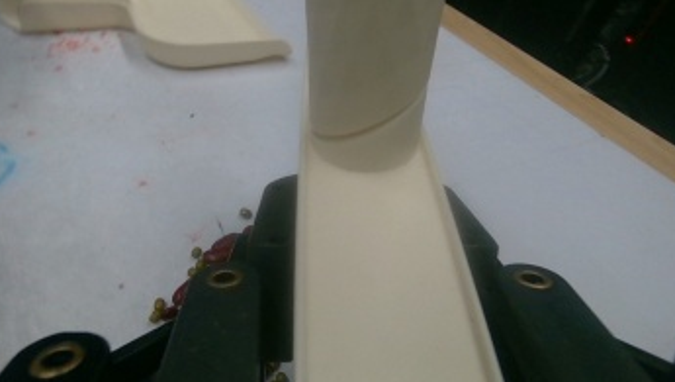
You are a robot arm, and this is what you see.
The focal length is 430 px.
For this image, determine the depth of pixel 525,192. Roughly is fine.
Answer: Depth: 10 inches.
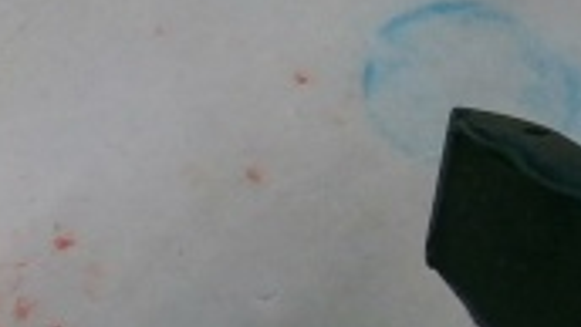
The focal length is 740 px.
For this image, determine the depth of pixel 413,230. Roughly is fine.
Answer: Depth: 6 inches.
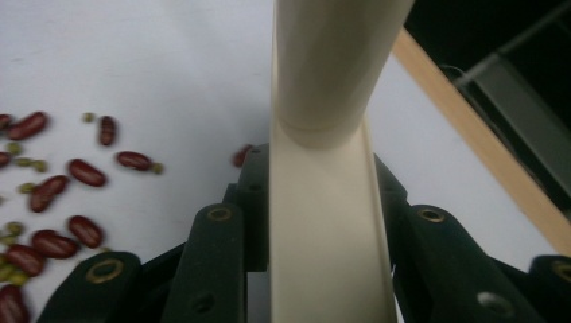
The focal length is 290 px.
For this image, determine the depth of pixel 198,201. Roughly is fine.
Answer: Depth: 6 inches.
